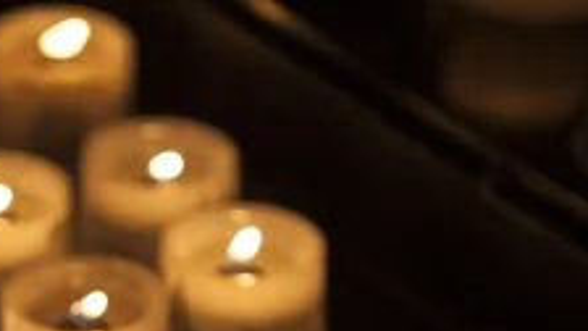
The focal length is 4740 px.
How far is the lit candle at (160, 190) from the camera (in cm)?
148.3
